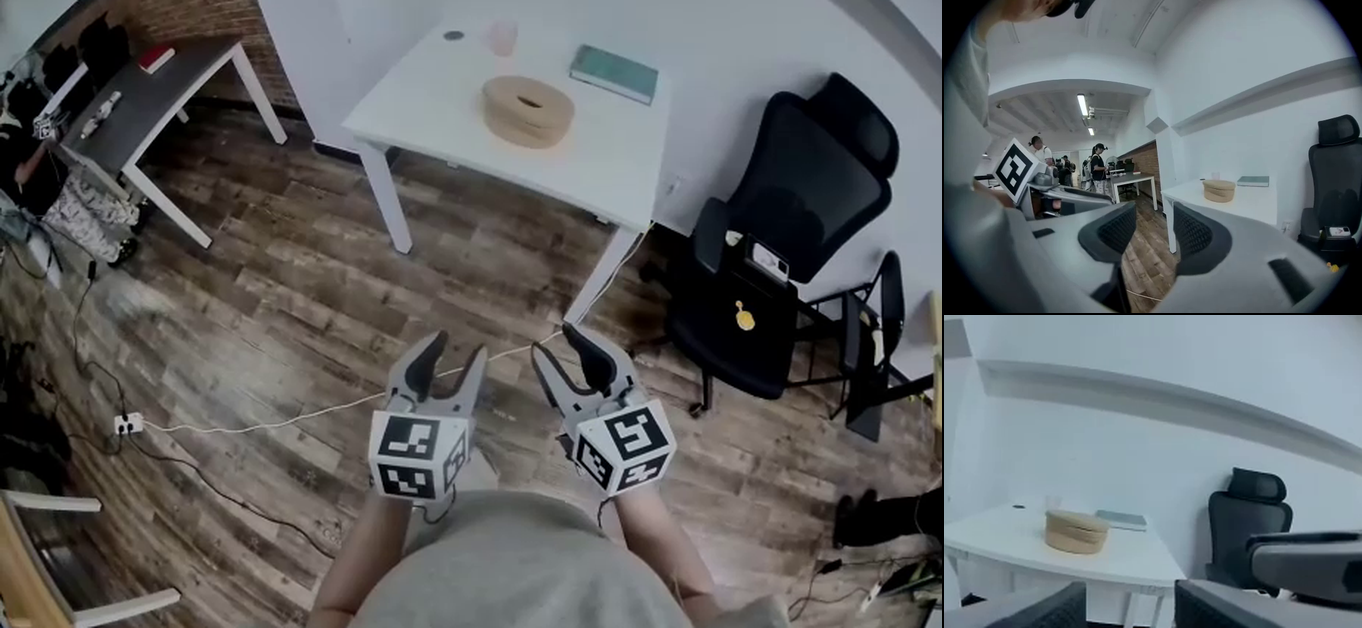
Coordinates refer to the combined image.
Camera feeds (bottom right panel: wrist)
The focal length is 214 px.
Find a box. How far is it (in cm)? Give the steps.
Position in the image: (1077, 531)
Edges: (1046, 528), (1105, 538)
Size in pixels = sqrt((1105 - 1046)^2 + (538 - 528)^2) = 60 px
Actual size ≈ 19.2 cm
Distance = focal length * actual size / size in pixels = 214 * 19.2 / 60 = 68.5 cm
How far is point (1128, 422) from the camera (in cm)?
111.3
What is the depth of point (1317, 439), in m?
1.18
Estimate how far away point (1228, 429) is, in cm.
114.3
